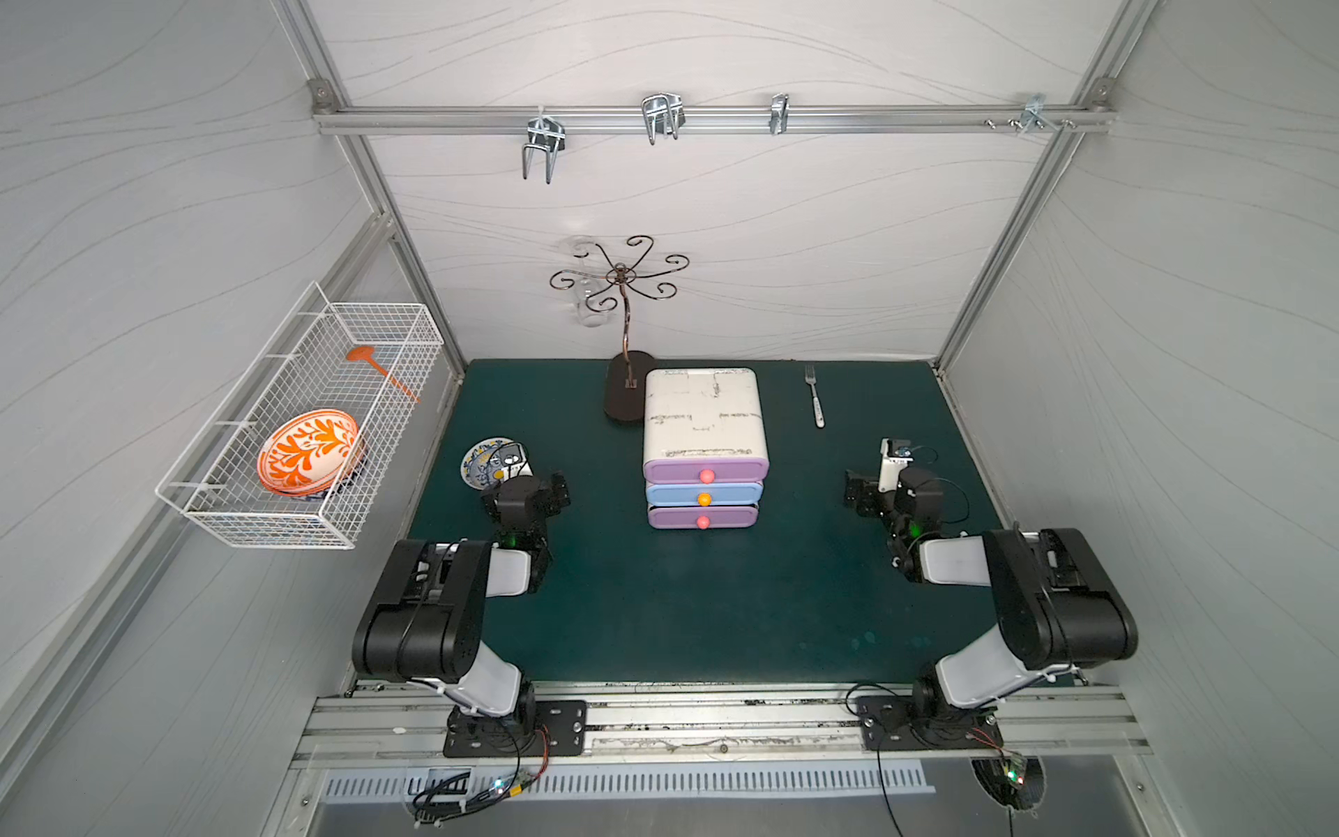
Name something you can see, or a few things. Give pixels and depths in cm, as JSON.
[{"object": "blue middle drawer", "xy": [657, 494], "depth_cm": 86.8}, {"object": "white drawer cabinet", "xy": [705, 412], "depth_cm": 84.8}, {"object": "silver fork", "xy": [810, 371], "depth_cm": 121.5}, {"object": "orange patterned plate", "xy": [309, 453], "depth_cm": 65.0}, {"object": "single metal hook", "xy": [780, 116], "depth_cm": 80.0}, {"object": "metal hook", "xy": [1032, 113], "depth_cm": 78.4}]
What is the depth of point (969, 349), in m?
1.206
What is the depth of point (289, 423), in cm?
63.3
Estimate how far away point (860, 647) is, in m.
0.830
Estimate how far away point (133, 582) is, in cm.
49.5
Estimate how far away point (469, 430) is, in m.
1.116
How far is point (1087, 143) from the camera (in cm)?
84.7
